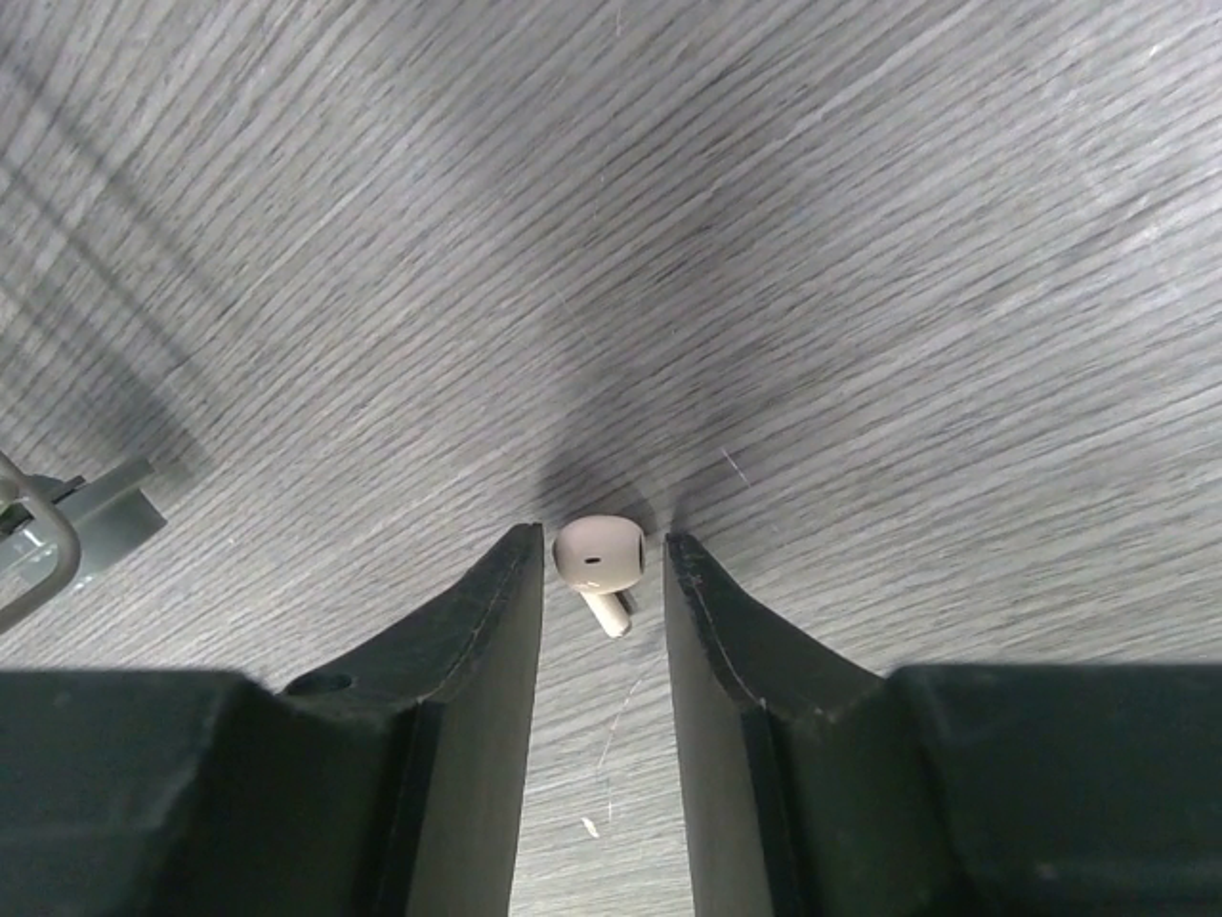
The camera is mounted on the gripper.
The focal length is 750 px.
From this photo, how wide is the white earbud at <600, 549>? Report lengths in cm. About 1.6 cm.
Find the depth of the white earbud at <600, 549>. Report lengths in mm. That's 147 mm.
